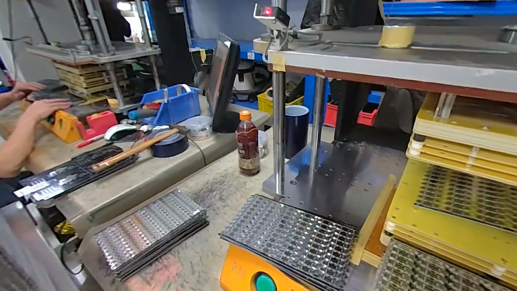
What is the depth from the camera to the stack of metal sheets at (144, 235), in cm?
54.1
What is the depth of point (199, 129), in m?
0.94
